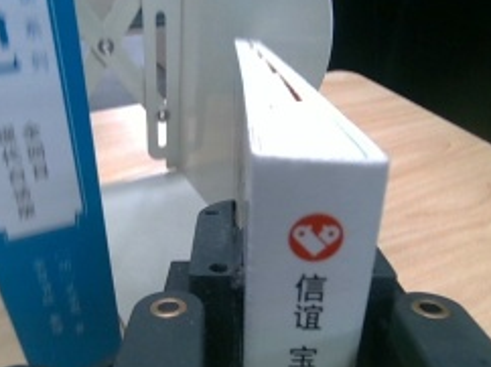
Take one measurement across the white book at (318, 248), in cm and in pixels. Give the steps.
Real span ≈ 1.8 cm
Opposite edges: (245, 249), (373, 248)
Span in pixels = √((373 - 245)² + (249 - 248)²) = 128 px
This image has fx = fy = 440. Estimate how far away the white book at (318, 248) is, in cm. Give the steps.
Depth = focal length × real span / span in pixels = 440 × 1.8 / 128 = 6.2 cm
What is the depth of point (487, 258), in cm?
28.6
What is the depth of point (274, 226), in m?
0.063
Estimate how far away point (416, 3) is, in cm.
127.9
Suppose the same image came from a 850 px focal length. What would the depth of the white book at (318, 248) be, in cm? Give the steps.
Depth = focal length × real span / span in pixels = 850 × 1.8 / 128 = 12.0 cm
